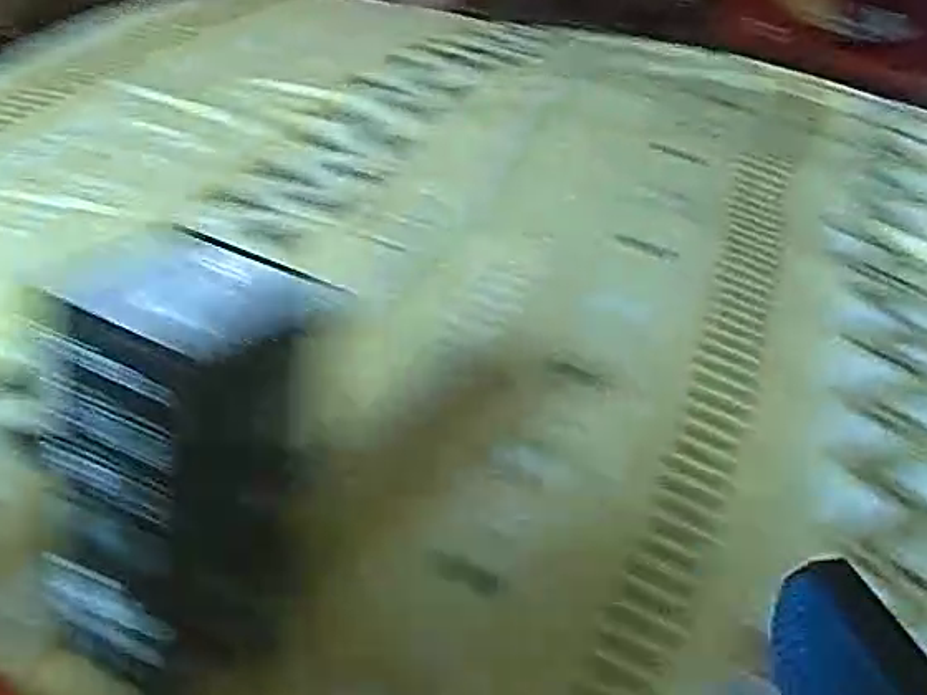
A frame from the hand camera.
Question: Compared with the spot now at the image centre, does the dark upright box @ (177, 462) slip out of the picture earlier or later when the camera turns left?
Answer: Later

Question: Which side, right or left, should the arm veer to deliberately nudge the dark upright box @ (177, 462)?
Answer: Left

